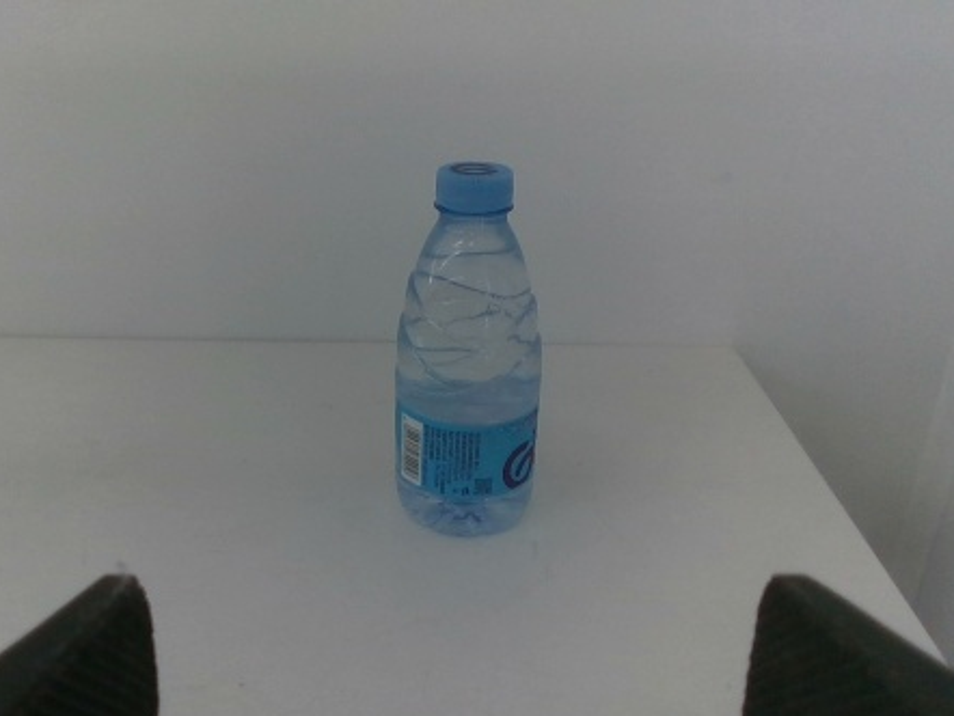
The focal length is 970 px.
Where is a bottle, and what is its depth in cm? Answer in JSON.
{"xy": [467, 331], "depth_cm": 40.7}
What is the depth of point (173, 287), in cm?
64.0
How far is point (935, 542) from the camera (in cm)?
66.6
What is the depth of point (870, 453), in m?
0.691
